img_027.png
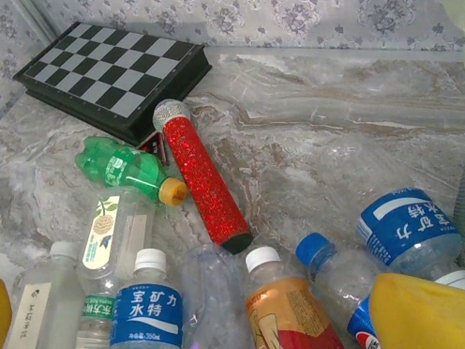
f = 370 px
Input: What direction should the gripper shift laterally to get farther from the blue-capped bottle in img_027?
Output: left
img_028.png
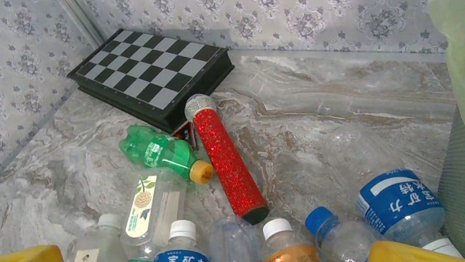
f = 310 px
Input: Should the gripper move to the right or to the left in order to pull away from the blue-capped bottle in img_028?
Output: left
